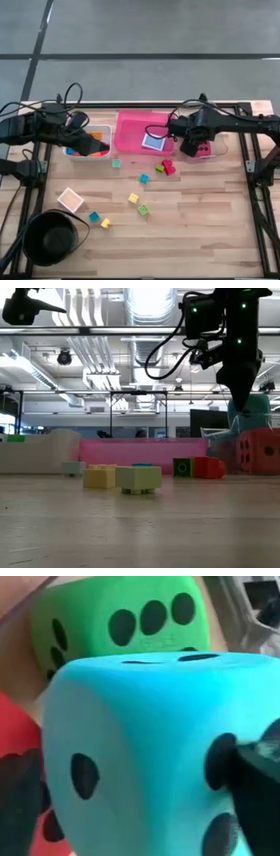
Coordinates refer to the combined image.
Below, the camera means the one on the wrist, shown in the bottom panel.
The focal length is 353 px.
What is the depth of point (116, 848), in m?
0.113
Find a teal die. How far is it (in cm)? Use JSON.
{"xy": [163, 763], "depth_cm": 9.5}
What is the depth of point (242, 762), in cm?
9.4
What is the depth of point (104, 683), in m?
0.109
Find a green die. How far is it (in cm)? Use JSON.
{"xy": [120, 618], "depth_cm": 16.4}
